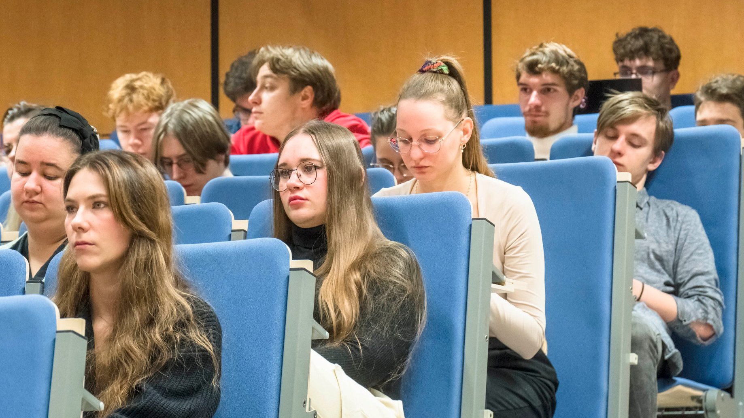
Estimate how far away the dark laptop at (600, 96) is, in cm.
803.7
